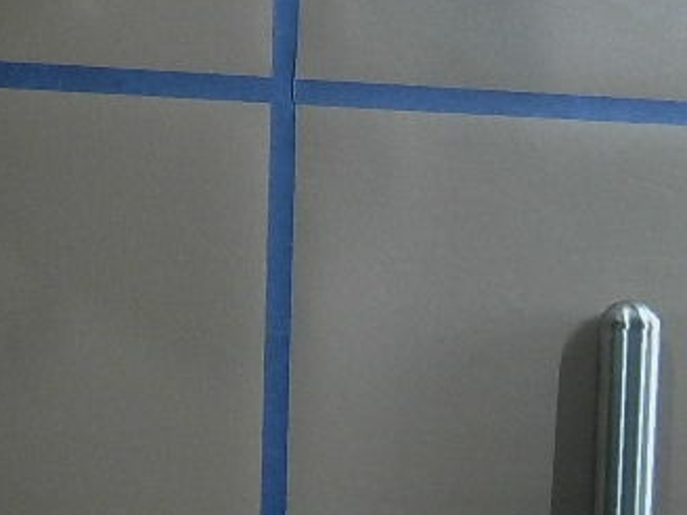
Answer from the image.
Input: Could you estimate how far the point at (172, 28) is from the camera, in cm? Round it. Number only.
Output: 38
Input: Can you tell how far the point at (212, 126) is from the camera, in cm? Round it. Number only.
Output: 38
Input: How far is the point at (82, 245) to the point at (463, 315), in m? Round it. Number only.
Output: 0.15
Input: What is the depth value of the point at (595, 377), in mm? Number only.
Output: 389
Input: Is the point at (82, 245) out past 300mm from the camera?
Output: yes
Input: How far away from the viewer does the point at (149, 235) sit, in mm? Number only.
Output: 370
